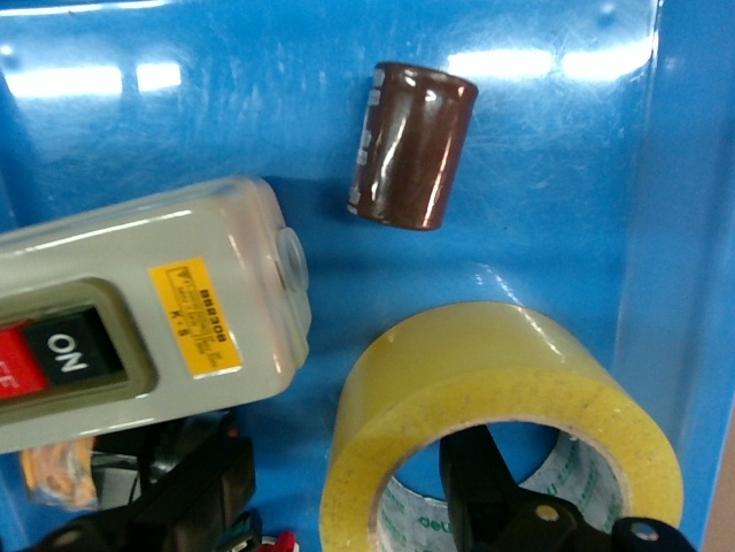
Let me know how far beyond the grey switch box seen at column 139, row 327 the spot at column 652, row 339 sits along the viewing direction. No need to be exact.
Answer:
around 43 millimetres
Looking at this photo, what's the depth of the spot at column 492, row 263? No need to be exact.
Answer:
around 157 millimetres
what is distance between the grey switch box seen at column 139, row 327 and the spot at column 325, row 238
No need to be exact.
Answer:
around 66 millimetres
